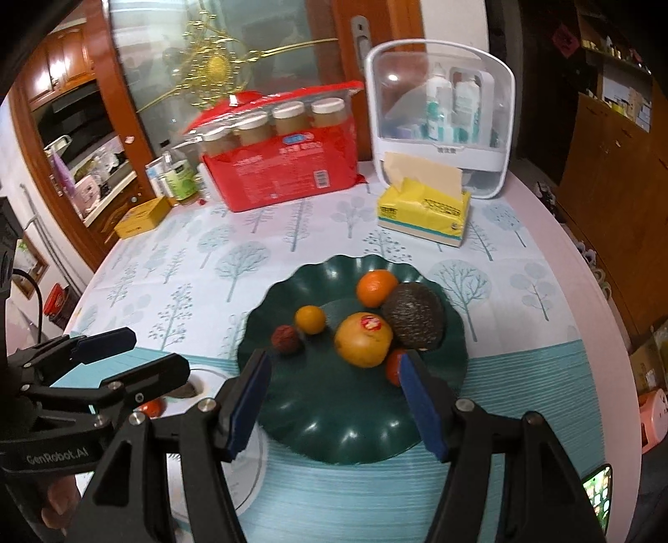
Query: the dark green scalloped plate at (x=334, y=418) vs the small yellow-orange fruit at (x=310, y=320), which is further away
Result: the small yellow-orange fruit
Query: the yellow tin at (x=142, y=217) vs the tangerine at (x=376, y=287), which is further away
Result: the yellow tin
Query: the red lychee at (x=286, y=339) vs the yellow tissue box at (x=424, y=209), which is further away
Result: the yellow tissue box
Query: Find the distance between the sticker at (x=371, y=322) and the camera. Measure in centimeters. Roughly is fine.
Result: roughly 22 cm
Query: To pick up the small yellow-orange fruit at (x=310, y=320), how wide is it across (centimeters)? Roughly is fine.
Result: roughly 3 cm
